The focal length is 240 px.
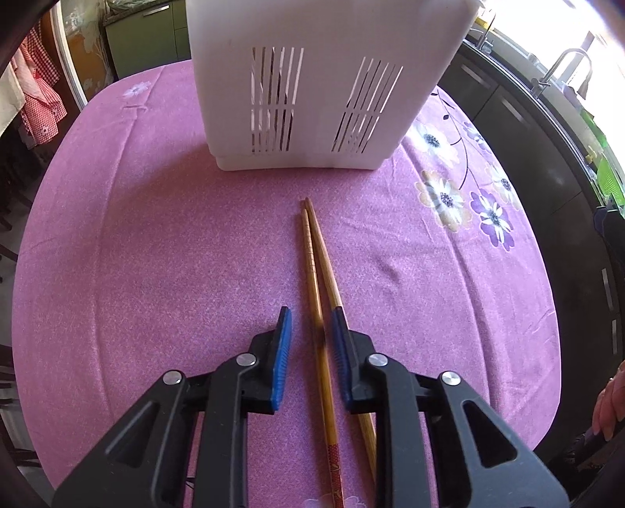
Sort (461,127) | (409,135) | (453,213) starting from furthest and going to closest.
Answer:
(461,127) > (409,135) > (453,213)

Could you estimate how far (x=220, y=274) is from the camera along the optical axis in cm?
13.4

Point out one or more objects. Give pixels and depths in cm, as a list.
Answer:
- white holder (324, 78): 9.8 cm

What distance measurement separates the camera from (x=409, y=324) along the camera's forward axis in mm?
141

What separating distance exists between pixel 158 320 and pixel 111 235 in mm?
76

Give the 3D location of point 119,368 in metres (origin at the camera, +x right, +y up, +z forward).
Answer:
(-0.116, -0.068, 0.100)

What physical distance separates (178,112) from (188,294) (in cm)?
18.4

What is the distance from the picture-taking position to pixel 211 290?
0.129 metres

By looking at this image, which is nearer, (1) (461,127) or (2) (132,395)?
(2) (132,395)

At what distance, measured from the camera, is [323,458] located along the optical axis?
0.102 metres

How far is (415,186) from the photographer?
0.186 m

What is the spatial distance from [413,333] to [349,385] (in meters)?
0.088

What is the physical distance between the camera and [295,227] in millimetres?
153

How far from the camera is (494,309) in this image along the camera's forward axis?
0.513 feet

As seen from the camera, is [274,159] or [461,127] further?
[461,127]

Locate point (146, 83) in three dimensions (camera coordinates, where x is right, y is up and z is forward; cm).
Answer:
(-22.1, 23.3, 20.2)

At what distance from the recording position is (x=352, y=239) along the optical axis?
156 millimetres

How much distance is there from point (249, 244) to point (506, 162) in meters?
0.828
